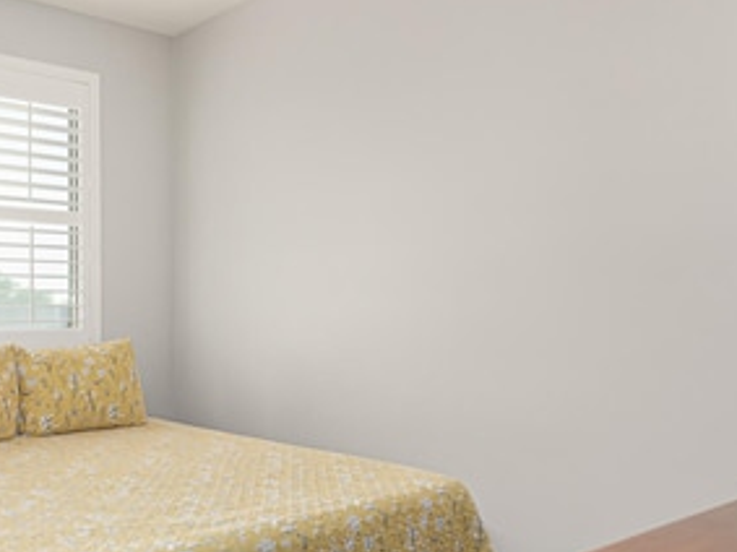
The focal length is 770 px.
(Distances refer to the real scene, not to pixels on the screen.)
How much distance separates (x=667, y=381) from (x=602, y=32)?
3.98 feet

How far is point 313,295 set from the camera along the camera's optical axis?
3.80 meters

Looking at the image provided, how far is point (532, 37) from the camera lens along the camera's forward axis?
10.3ft

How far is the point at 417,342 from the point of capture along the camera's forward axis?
3.41 metres

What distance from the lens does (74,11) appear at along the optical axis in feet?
13.3

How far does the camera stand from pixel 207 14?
14.2 ft

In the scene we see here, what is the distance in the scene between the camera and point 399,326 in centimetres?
347

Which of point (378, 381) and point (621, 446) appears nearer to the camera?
point (621, 446)

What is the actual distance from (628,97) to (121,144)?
267cm

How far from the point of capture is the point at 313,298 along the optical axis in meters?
3.80

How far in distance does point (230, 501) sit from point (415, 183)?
176 centimetres

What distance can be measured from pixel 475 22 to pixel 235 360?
6.70ft

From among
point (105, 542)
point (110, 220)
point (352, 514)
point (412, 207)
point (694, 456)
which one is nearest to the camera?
point (105, 542)

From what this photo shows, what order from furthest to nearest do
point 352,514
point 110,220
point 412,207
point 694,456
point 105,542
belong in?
point 110,220
point 412,207
point 694,456
point 352,514
point 105,542

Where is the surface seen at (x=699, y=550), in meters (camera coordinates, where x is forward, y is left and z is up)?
(1.25, -0.47, -0.41)

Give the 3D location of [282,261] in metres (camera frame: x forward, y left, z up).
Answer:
(3.95, 0.46, 0.07)

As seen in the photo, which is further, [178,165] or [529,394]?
[178,165]

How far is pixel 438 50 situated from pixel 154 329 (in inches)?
88.1

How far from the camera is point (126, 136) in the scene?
4.34m

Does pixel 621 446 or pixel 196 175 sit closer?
pixel 621 446

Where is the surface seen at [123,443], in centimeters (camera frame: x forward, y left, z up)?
(300, 100, -69)

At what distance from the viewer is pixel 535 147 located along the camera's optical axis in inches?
123

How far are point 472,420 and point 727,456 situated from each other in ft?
2.90
